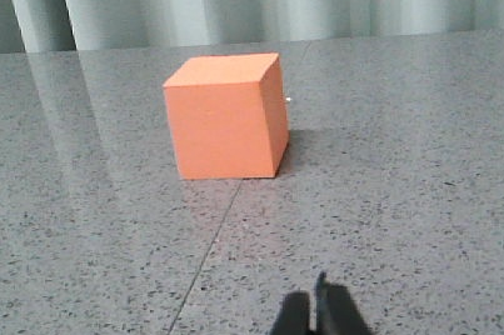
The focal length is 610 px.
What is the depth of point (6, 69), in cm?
66.8
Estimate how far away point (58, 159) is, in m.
0.43
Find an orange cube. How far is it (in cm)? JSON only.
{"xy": [225, 101], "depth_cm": 35.9}
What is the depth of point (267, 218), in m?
0.33
